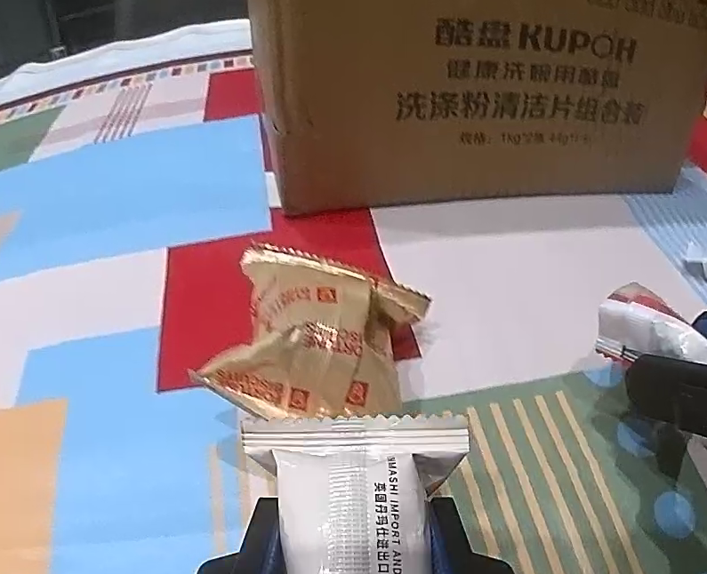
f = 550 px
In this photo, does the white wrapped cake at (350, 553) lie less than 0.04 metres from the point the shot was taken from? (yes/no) no
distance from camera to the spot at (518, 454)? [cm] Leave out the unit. 16.4
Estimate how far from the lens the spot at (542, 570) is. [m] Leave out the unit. 0.134
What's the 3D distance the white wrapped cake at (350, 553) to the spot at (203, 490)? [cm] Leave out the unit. 8.3
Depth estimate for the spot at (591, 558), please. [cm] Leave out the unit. 13.5
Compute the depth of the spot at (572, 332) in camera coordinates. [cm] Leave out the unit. 20.5
